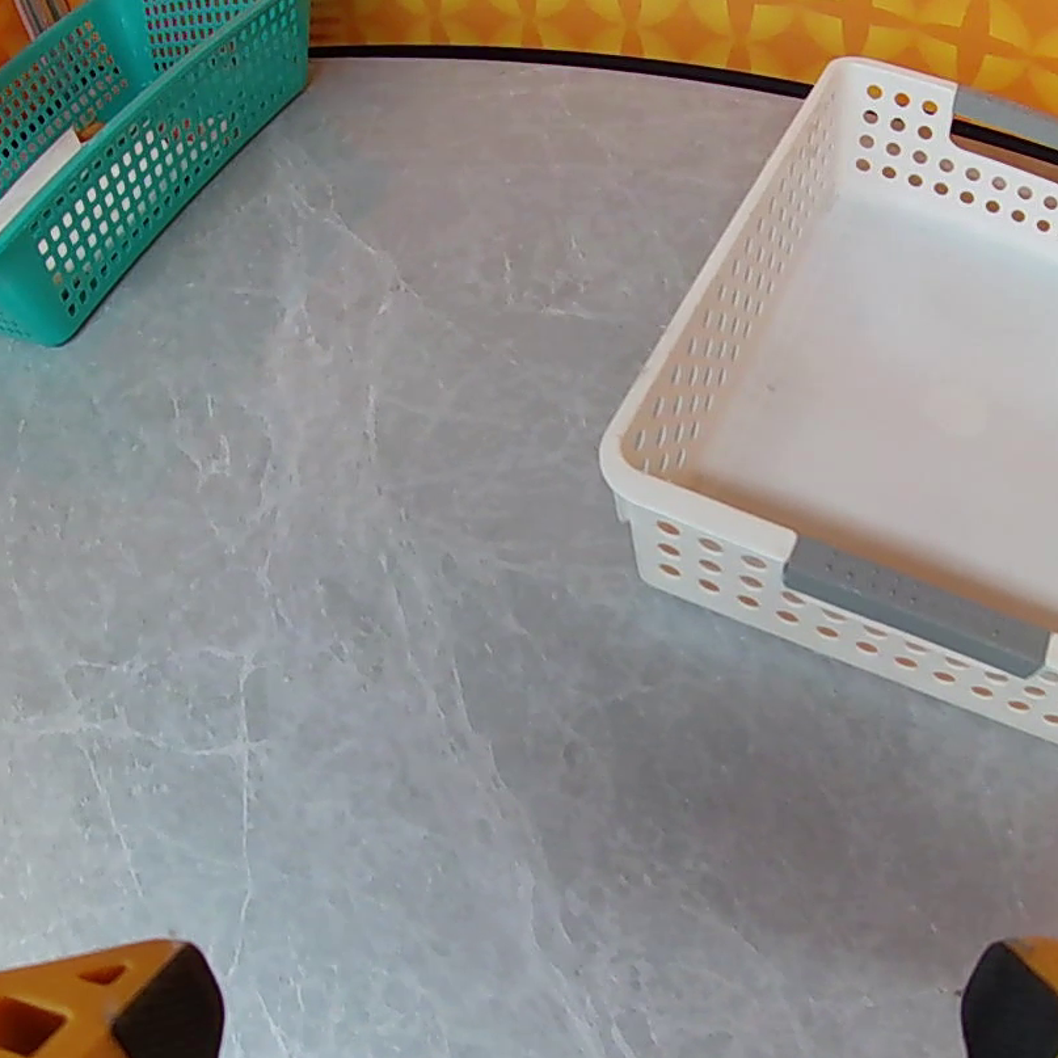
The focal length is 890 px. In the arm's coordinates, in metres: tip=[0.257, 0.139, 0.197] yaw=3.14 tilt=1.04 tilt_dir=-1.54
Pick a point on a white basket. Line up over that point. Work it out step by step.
White basket: pixel (926, 434)
Where the gripper would land: (622, 1022)
Error right in the picture ≈ 0.138 m
Error up in the picture ≈ 0.221 m
Picture right, in the arm's axes = (cos(yaw), sin(yaw)) = (cos(3.14), sin(3.14)) = (-1.000, 0.002)
Picture up, in the arm's axes = (-sin(yaw), cos(yaw)) = (-0.002, -1.000)
Move = error right × picture right + error up × picture up = 0.138 × (-1.000, 0.002) + 0.221 × (-0.002, -1.000) = (-0.138, -0.221) m
New position = tip + move = (0.257, 0.139) + (-0.138, -0.221) = (0.119, -0.082) m
Length of the move = √((-0.138)² + (-0.221)²) = 0.261 m
Already lined up (within 0.02 m)? 0.261 ≥ 0.02, so no
